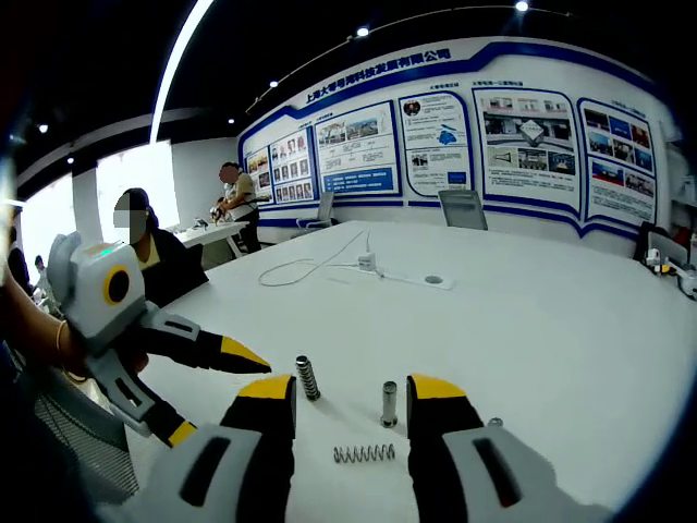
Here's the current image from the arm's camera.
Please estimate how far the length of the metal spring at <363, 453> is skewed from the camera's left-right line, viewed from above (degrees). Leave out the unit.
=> 0
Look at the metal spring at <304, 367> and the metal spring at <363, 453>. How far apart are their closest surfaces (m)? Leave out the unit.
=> 0.069
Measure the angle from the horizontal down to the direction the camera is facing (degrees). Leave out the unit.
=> 19
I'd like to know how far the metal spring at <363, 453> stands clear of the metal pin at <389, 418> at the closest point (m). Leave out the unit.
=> 0.022
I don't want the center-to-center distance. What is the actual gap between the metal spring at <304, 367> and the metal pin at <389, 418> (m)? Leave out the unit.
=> 0.072
